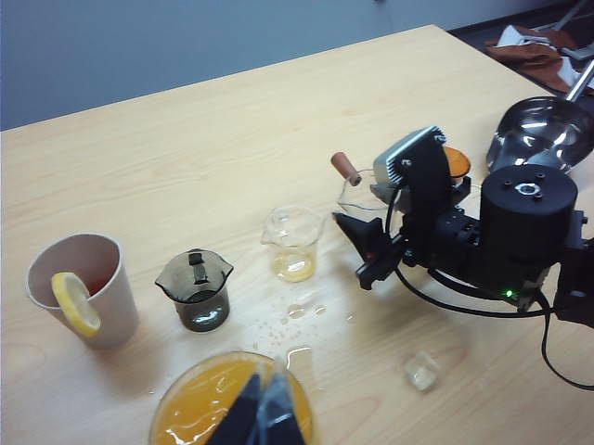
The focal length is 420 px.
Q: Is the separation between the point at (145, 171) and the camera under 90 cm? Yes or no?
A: Yes
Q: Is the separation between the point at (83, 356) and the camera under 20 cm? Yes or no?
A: No
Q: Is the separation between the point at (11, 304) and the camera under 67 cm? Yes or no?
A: Yes
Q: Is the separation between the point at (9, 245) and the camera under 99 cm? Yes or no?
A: Yes
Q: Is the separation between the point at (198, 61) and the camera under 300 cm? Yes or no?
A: Yes
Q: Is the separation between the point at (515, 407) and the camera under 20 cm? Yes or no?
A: No
